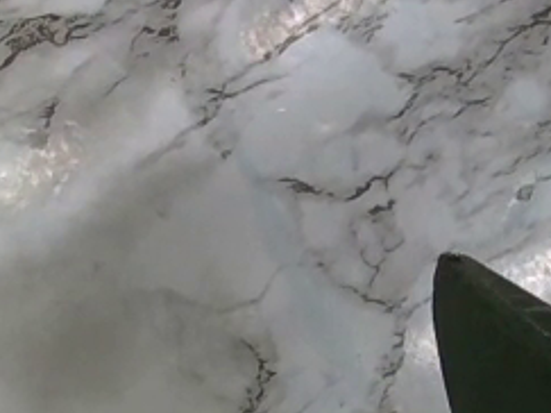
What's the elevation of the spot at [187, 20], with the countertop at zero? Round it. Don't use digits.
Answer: zero centimetres
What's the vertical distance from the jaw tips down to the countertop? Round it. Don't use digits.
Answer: seven centimetres
